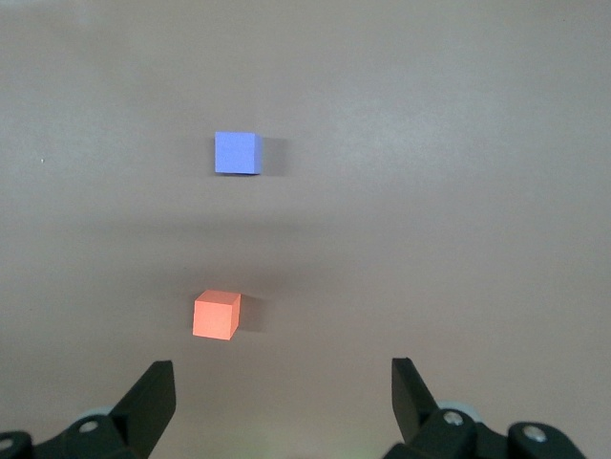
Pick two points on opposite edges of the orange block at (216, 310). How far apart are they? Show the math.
Physical span ~ 8.1 cm
Edges: (214, 339), (219, 290)
Span in pixels = sqrt((219 - 214)**2 + (339 - 290)**2) = 49 px
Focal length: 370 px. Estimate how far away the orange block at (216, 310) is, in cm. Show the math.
Depth = focal length * physical span / span in pixels = 370 * 8.1 / 49 = 61.2 cm
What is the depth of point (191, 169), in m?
0.62
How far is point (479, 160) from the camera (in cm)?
58.7
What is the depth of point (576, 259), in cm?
60.4
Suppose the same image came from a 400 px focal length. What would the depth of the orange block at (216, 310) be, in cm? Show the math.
Depth = focal length * physical span / span in pixels = 400 * 8.1 / 49 = 66.1 cm
